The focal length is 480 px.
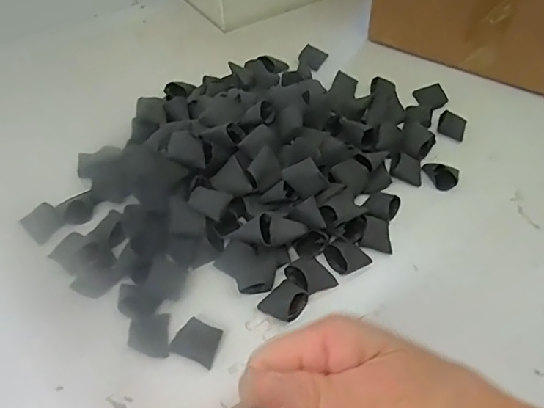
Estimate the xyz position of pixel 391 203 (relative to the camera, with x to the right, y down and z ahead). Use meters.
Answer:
(0.130, 0.000, 0.525)

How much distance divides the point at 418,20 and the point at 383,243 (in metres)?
0.374

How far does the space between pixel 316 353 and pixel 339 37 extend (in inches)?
26.40

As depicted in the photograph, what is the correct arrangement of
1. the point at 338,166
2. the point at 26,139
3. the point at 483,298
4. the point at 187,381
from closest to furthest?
the point at 187,381 < the point at 483,298 < the point at 338,166 < the point at 26,139

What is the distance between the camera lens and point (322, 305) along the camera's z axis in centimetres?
47.0

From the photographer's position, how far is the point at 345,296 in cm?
47.4

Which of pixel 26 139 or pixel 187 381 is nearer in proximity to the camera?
pixel 187 381

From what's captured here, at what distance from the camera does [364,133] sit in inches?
21.83

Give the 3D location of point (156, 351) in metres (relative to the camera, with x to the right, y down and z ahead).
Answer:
(-0.104, 0.133, 0.432)

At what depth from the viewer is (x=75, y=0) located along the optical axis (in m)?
0.878

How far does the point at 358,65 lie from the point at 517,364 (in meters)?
0.462

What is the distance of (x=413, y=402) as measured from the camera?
171mm

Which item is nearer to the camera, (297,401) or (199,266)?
(297,401)

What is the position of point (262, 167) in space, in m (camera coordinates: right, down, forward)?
(-0.010, -0.038, 0.507)

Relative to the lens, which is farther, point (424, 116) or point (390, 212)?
point (424, 116)

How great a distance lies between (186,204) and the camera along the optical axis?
1.585 feet

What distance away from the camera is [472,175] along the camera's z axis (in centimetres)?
57.2

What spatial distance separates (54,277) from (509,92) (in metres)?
0.622

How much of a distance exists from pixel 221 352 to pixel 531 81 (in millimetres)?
570

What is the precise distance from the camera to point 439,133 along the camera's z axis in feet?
2.052

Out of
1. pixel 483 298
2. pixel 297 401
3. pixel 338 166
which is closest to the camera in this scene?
pixel 297 401

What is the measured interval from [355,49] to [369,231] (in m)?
0.361

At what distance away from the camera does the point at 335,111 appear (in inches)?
25.72
